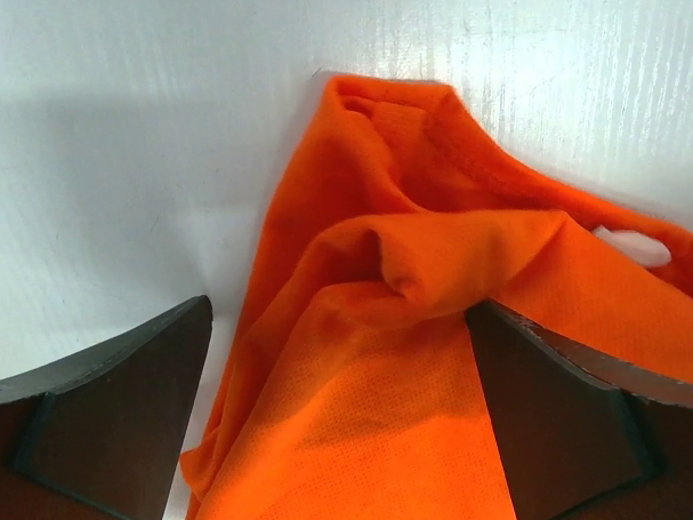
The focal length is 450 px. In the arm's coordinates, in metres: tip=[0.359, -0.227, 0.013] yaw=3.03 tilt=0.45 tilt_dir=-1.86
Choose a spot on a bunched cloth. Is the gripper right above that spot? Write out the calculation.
Bunched cloth: at (432, 317)
Spot straight below the gripper: (336, 305)
Gap right in the picture: about 0.025 m
Gap up in the picture: about 0.012 m, after correcting for the viewing angle (in raw pixels, the point is below the landing spot)
Picture right, in the arm's axes = (cos(yaw), sin(yaw)) = (cos(3.03), sin(3.03)) = (-0.994, 0.111)
Picture up, in the arm's axes = (-sin(yaw), cos(yaw)) = (-0.111, -0.994)
Move = gap right * picture right + gap up * picture up = 0.025 * (-0.994, 0.111) + 0.012 * (-0.111, -0.994) = (-0.026, -0.009) m
Goal = tip + move = (0.359, -0.227) + (-0.026, -0.009) = (0.333, -0.236) m
Length of the move = sqrt((-0.026)^2 + (-0.009)^2) = 0.028 m
Lined up (within 0.02 m)? 0.028 >= 0.02, so no
